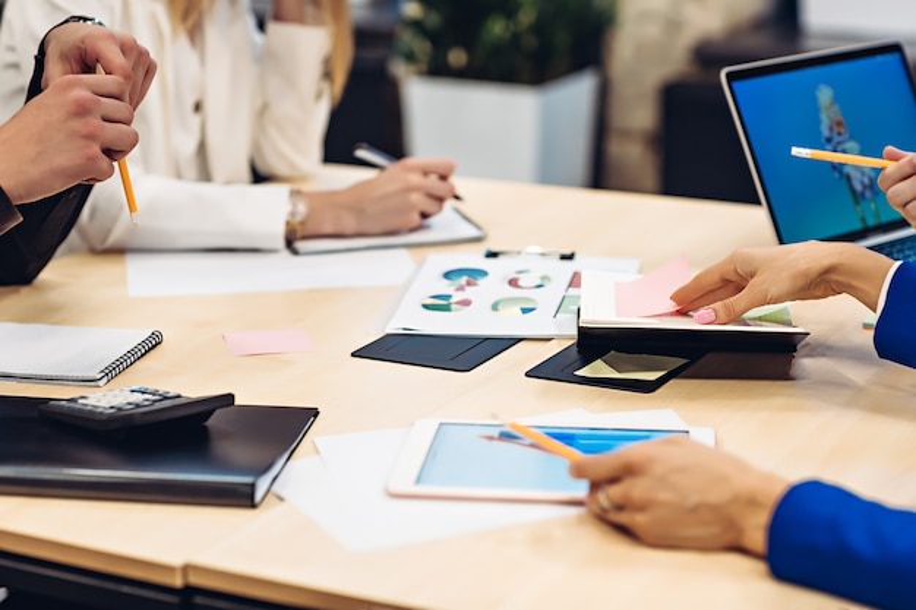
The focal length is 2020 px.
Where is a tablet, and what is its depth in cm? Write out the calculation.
Pixel: (505, 461)
Opposite edges: (391, 473), (713, 443)
Size in pixels = √((713 − 391)² + (473 − 443)²) = 323 px
Physical size ≈ 25.1 cm
Distance = focal length × physical size ÷ size in pixels = 2020 × 25.1 ÷ 323 = 157.0 cm
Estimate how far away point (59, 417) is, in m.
1.612
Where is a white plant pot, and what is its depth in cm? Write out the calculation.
Pixel: (505, 126)
Opposite edges: (403, 116), (596, 135)
Size in pixels = √((596 − 403)² + (135 − 116)²) = 194 px
Physical size ≈ 36.5 cm
Distance = focal length × physical size ÷ size in pixels = 2020 × 36.5 ÷ 194 = 380.1 cm
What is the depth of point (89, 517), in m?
1.513
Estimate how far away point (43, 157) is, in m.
1.776
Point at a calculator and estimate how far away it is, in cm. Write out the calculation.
Pixel: (133, 408)
Opposite edges: (38, 411), (234, 403)
Size in pixels = √((234 − 38)² + (411 − 403)²) = 196 px
Physical size ≈ 15.5 cm
Distance = focal length × physical size ÷ size in pixels = 2020 × 15.5 ÷ 196 = 159.7 cm
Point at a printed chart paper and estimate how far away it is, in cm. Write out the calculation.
Pixel: (499, 296)
Opposite edges: (394, 313), (634, 275)
Size in pixels = √((634 − 394)² + (313 − 275)²) = 243 px
Physical size ≈ 23.5 cm
Distance = focal length × physical size ÷ size in pixels = 2020 × 23.5 ÷ 243 = 195.3 cm
